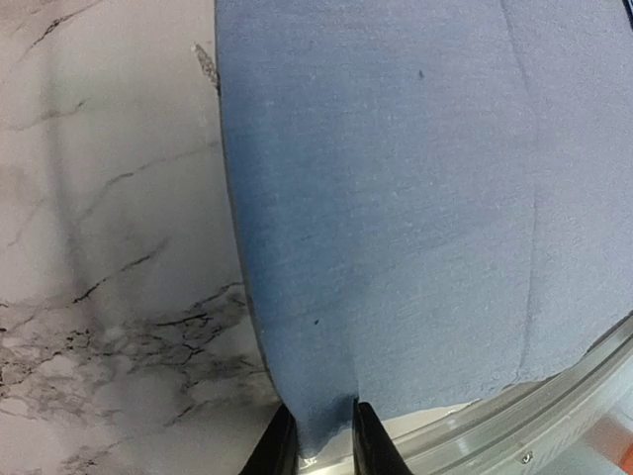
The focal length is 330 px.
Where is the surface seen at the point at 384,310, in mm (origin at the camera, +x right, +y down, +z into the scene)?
(18, 19, 94)

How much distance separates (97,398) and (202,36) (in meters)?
0.101

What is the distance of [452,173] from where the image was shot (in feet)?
0.298

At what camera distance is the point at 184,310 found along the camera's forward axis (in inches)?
3.06

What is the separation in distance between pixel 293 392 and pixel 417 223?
0.061 m

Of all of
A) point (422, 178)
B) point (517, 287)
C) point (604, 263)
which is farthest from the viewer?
point (604, 263)

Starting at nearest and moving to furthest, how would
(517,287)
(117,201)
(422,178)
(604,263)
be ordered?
(117,201), (422,178), (517,287), (604,263)

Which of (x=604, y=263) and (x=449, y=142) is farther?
(x=604, y=263)

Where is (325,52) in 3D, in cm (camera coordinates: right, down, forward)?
(0.1, -4.7, 7.3)

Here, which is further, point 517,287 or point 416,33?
point 517,287

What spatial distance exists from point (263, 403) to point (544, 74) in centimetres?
15.0

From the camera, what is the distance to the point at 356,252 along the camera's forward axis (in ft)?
0.286

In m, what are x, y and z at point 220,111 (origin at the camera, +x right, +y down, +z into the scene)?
(-0.024, -0.030, 0.070)

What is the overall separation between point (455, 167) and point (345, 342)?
6.0 centimetres

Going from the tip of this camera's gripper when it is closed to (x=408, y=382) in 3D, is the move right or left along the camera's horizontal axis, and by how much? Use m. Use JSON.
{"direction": "right", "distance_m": 0.028}

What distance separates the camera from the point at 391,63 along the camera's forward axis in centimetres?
7.9

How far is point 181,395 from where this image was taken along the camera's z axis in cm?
8.2

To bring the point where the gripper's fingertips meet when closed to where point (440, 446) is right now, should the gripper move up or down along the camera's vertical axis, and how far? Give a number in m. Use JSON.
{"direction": "down", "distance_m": 0.037}

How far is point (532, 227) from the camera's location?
4.22 inches

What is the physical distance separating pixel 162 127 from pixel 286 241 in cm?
4.1

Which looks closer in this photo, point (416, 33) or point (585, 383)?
point (416, 33)

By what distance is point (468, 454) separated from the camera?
0.134 metres

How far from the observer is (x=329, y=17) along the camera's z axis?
7.1 cm

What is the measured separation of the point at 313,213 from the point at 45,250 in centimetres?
7.0

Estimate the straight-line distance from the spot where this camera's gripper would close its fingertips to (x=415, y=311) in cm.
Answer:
4.3

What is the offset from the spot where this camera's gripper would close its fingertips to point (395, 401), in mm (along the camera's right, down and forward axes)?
(24, 1, 12)

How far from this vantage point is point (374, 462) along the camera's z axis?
6.1cm
